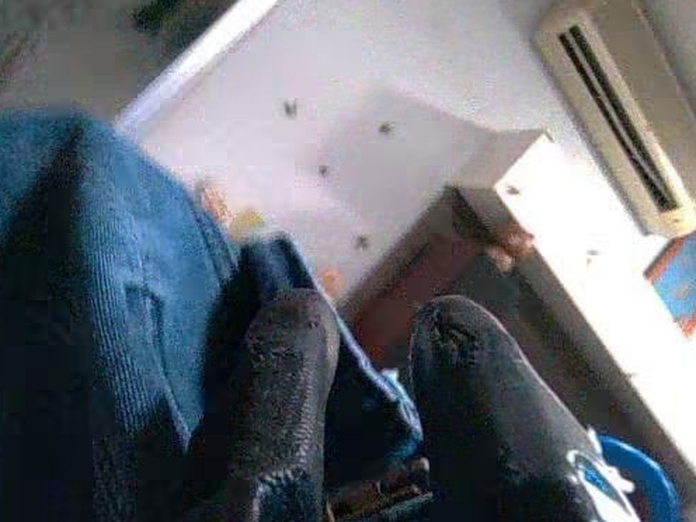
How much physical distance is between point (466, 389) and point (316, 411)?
0.061ft

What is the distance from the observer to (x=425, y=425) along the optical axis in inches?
2.90

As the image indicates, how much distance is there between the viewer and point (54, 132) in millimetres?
115

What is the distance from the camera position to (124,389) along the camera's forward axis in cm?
8.4

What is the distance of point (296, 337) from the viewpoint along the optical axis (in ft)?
0.26

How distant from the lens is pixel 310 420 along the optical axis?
0.07 meters

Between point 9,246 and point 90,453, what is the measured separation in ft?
0.15

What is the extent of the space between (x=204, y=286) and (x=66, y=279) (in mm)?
33

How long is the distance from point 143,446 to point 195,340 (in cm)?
3.6

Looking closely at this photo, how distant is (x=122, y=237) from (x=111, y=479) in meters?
0.04

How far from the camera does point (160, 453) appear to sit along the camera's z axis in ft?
0.26

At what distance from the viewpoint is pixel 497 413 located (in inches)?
2.59

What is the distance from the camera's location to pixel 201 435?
66 millimetres

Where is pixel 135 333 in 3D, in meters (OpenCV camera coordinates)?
(-0.035, 0.012, 0.091)

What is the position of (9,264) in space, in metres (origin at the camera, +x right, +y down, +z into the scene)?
(-0.061, 0.001, 0.099)

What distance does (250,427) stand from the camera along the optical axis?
0.208 ft

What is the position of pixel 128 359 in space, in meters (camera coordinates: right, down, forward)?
(-0.034, 0.015, 0.087)
